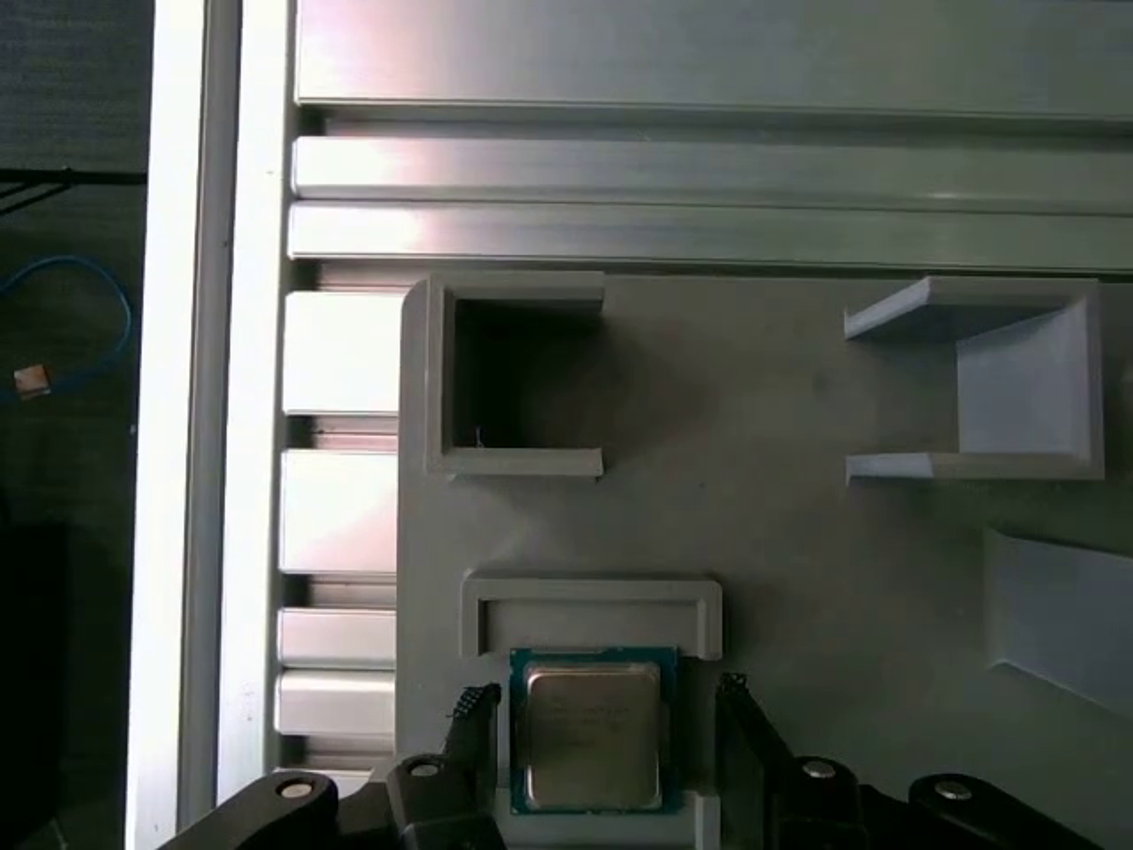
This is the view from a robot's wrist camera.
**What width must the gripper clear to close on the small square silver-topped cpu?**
Probably around 3 cm.

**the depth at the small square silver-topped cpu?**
Somewhere near 15 cm.

